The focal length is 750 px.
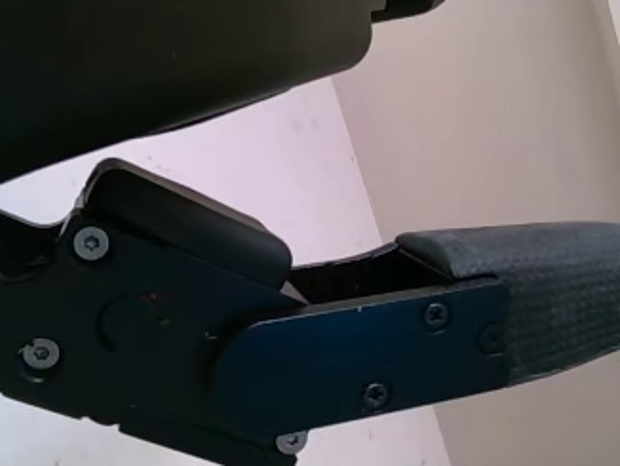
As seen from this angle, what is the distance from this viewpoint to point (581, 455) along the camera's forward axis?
643 millimetres

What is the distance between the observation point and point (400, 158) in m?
0.627

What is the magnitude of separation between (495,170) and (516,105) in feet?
0.180

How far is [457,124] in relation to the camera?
0.602 metres

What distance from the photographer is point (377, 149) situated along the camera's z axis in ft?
2.069

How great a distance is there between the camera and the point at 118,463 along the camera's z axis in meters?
0.305

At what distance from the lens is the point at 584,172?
0.580m

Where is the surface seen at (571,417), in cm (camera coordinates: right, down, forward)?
(22.2, 15.6, 63.4)

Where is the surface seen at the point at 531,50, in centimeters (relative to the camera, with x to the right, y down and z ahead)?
(16.8, -13.9, 56.3)

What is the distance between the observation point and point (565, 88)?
1.848 ft

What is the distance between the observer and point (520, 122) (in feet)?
1.917

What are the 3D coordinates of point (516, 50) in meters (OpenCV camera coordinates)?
(0.157, -0.140, 0.567)

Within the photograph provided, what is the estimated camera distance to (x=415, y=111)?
24.01 inches
